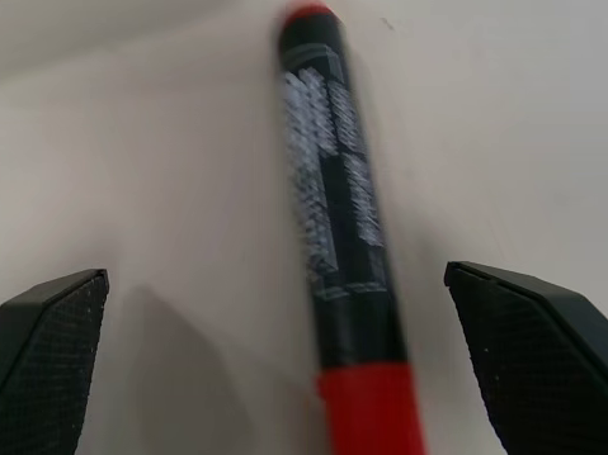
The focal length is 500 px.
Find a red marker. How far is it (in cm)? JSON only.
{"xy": [364, 385], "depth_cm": 9.2}
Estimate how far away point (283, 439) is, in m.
0.095
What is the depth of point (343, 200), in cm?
10.4
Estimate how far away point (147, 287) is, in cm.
10.6
